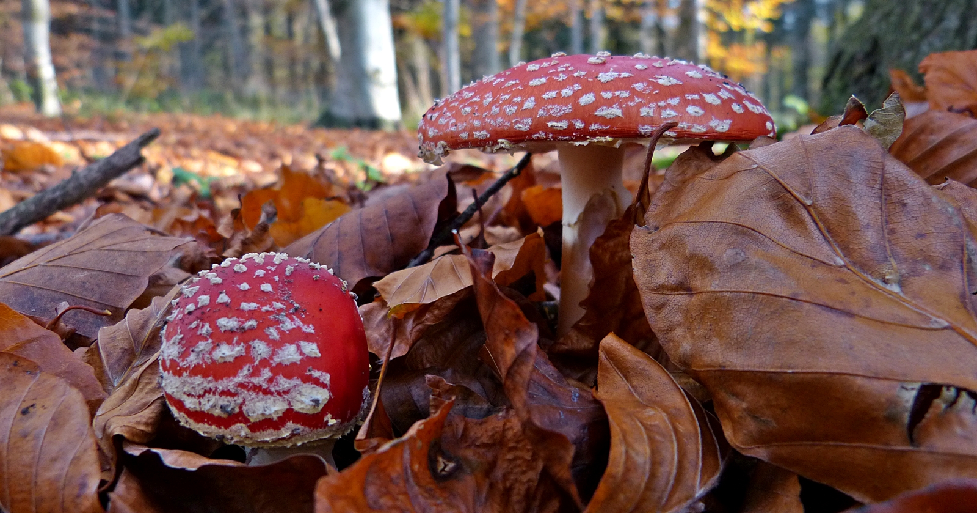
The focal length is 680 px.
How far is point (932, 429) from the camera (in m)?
0.11
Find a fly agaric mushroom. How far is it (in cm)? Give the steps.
Location: (590, 131)
Edge pixels: (423, 158), (763, 107)
Size in pixels = sqrt((763 - 423)^2 + (158 - 107)^2) = 344 px
Real size: about 8.4 cm
Distance from the camera = focal length * real size / size in pixels = 680 * 8.4 / 344 = 16.6 cm
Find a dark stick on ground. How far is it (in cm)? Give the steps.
Location: (468, 213)
Edge pixels: (406, 266), (532, 154)
Size in pixels = sqrt((532 - 406)^2 + (266 - 154)^2) = 169 px
Real size: about 5.6 cm
Distance from the camera = focal length * real size / size in pixels = 680 * 5.6 / 169 = 22.5 cm
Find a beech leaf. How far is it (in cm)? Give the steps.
Location: (380, 234)
Edge pixels: (288, 254), (454, 199)
Size in pixels = sqrt((454 - 288)^2 + (254 - 199)^2) = 175 px
Real size: about 5.4 cm
Distance from the camera = focal length * real size / size in pixels = 680 * 5.4 / 175 = 21.0 cm
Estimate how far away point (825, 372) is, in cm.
11.7
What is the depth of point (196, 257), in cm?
22.8
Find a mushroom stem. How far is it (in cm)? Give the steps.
Location: (586, 221)
Edge pixels: (563, 334), (598, 146)
Size in pixels = sqrt((598 - 563)^2 + (334 - 146)^2) = 191 px
Real size: about 5.7 cm
Distance from the camera = focal length * real size / size in pixels = 680 * 5.7 / 191 = 20.3 cm
